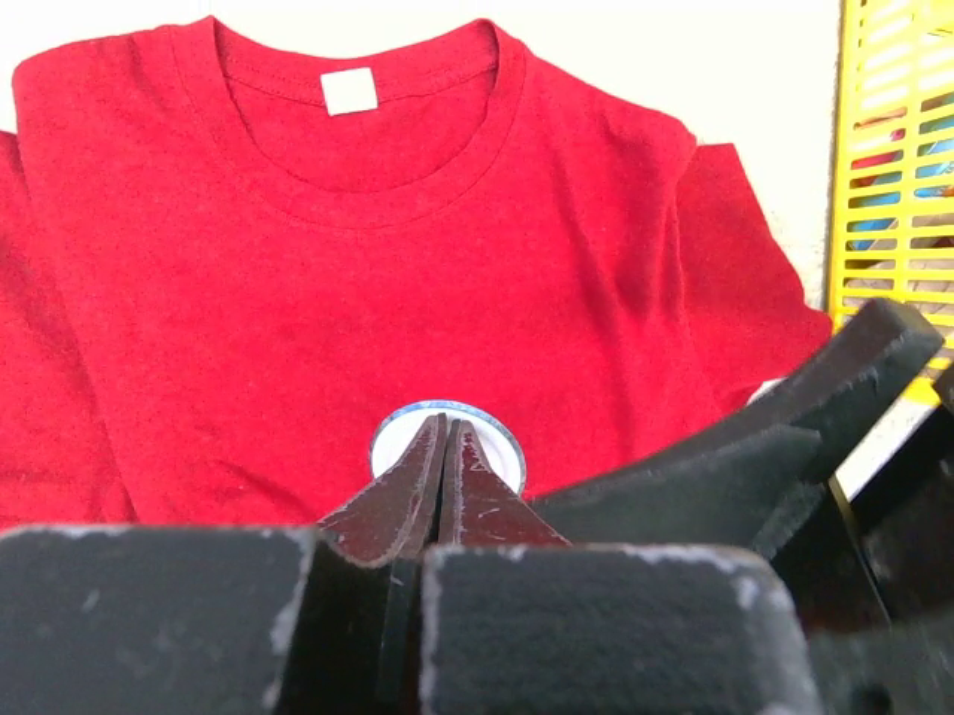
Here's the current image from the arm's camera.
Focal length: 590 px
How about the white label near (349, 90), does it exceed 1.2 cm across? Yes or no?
Yes.
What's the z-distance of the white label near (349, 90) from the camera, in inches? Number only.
12.1
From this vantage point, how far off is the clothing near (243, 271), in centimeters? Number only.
29.3
